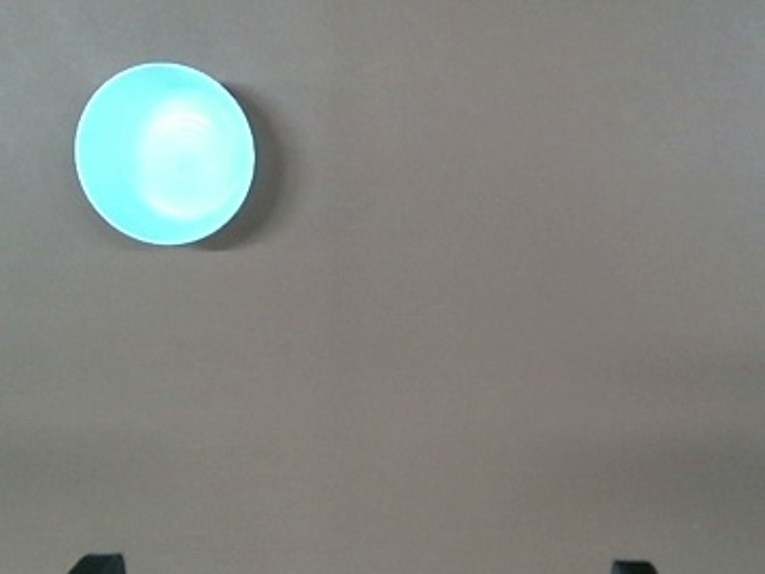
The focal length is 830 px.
<question>would the blue bowl be more than 9 centimeters across
True or false?</question>
<answer>true</answer>
<question>What distance separates the blue bowl from the camera? Reply in plain English.</question>
<answer>The camera is separated from the blue bowl by 58.1 centimeters.</answer>
